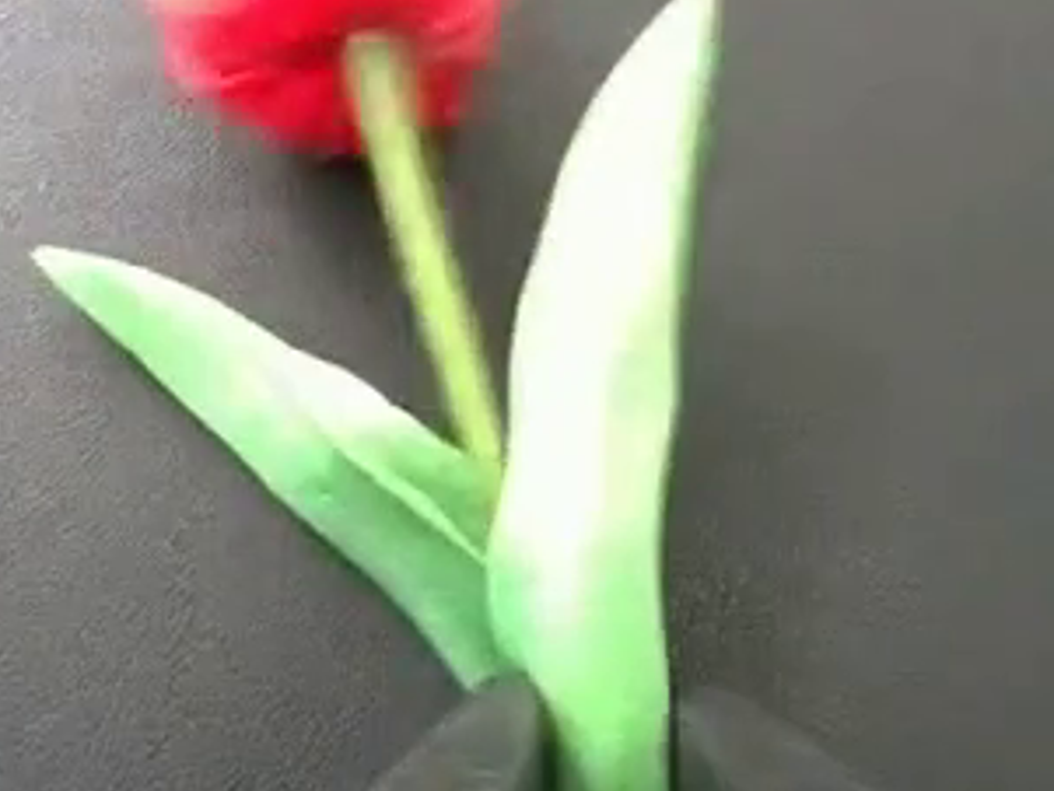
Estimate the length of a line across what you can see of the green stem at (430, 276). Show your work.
Actual size ≈ 3.9 cm
Opposite edges: (369, 36), (479, 463)
Size in pixels = √((479 − 369)² + (463 − 36)²) = 441 px
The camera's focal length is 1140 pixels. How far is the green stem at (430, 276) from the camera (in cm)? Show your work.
Distance = focal length × actual size ÷ size in pixels = 1140 × 3.9 ÷ 441 = 10.1 cm
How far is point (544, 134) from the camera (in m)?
0.122
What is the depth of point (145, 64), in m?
0.125
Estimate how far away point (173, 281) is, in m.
0.118
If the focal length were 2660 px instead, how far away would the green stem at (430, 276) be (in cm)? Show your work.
Distance = focal length × actual size ÷ size in pixels = 2660 × 3.9 ÷ 441 = 23.5 cm
